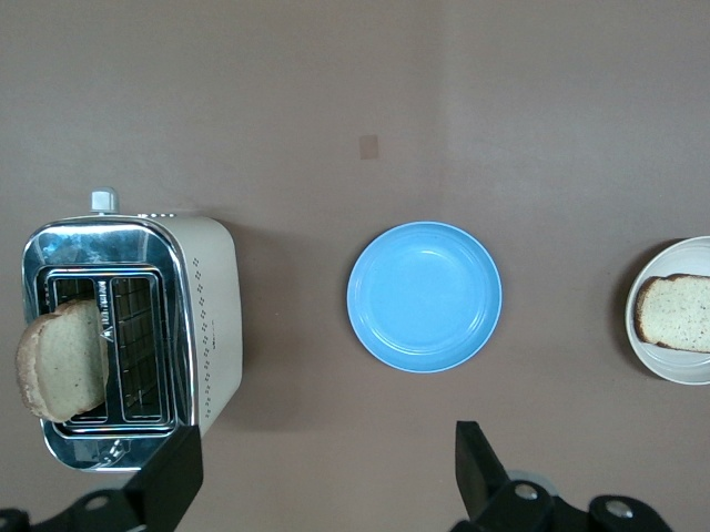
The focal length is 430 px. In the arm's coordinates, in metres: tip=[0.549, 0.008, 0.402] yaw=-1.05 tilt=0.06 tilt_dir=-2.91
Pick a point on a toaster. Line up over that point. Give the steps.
Toaster: at (159, 274)
Going straight down, the gripper lands at: (355, 276)
Offset right in the picture ≈ -0.174 m
Offset up in the picture ≈ 0.030 m
Picture right, in the arm's axes = (cos(yaw), sin(yaw)) = (cos(-1.05), sin(-1.05)) = (0.498, -0.867)
Picture up, in the arm's axes = (-sin(yaw), cos(yaw)) = (0.867, 0.498)
Move = offset right × picture right + offset up × picture up = -0.174 × (0.498, -0.867) + 0.030 × (0.867, 0.498) = (-0.061, 0.166) m
New position = tip + move = (0.549, 0.008) + (-0.061, 0.166) = (0.488, 0.174) m
Length of the move = √((-0.061)² + 0.166²) = 0.177 m
Lined up before moving (within 0.02 m)? 0.177 ≥ 0.02, so no
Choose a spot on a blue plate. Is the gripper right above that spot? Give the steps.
Blue plate: at (425, 293)
Going straight down, the gripper lands at: (355, 276)
Offset right in the picture ≈ 0.090 m
Offset up in the picture ≈ -0.026 m
Picture right, in the arm's axes = (cos(yaw), sin(yaw)) = (cos(-1.05), sin(-1.05)) = (0.498, -0.867)
Picture up, in the arm's axes = (-sin(yaw), cos(yaw)) = (0.867, 0.498)
Move = offset right × picture right + offset up × picture up = 0.090 × (0.498, -0.867) + (-0.026) × (0.867, 0.498) = (0.022, -0.091) m
New position = tip + move = (0.549, 0.008) + (0.022, -0.091) = (0.571, -0.083) m
Length of the move = √(0.022² + (-0.091)²) = 0.094 m
Lined up (within 0.02 m)? 0.094 ≥ 0.02, so no
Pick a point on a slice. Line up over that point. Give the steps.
Slice: at (62, 359)
Going straight down, the gripper lands at: (355, 276)
Offset right in the picture ≈ -0.257 m
Offset up in the picture ≈ -0.042 m
Picture right, in the arm's axes = (cos(yaw), sin(yaw)) = (cos(-1.05), sin(-1.05)) = (0.498, -0.867)
Picture up, in the arm's axes = (-sin(yaw), cos(yaw)) = (0.867, 0.498)
Move = offset right × picture right + offset up × picture up = -0.257 × (0.498, -0.867) + (-0.042) × (0.867, 0.498) = (-0.164, 0.202) m
New position = tip + move = (0.549, 0.008) + (-0.164, 0.202) = (0.385, 0.210) m
Length of the move = √((-0.164)² + 0.202²) = 0.260 m
Lined up before moving (within 0.02 m)? 0.260 ≥ 0.02, so no
